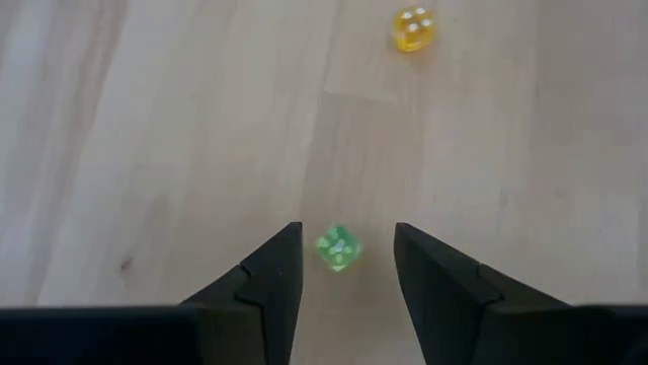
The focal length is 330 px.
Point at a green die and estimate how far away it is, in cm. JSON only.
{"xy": [336, 248], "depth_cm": 12.5}
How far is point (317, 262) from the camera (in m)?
0.13
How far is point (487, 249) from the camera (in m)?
0.13
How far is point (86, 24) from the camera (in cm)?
14.7
